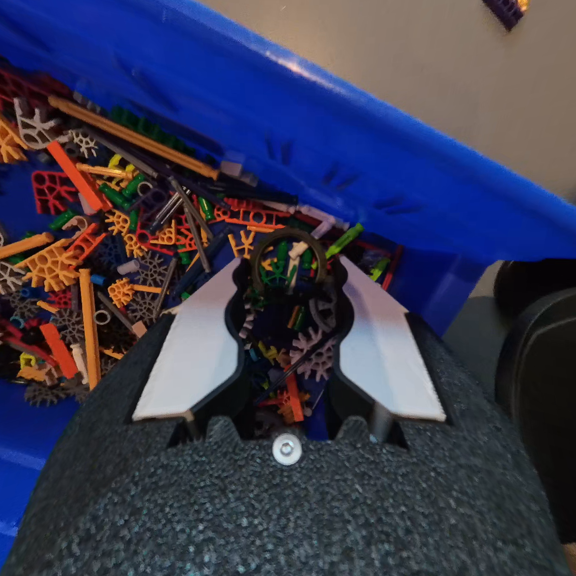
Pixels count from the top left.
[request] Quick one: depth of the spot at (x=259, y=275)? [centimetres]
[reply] I'd estimate 14.1 cm.
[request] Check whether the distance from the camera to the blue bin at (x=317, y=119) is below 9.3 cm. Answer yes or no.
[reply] Yes
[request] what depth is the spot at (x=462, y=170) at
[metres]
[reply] I'd say 0.057 m.
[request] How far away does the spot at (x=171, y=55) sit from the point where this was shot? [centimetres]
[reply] Looks like 6.2 cm.
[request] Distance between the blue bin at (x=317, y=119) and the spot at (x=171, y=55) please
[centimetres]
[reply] ~3.8 cm
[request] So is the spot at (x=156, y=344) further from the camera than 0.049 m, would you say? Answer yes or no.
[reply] Yes
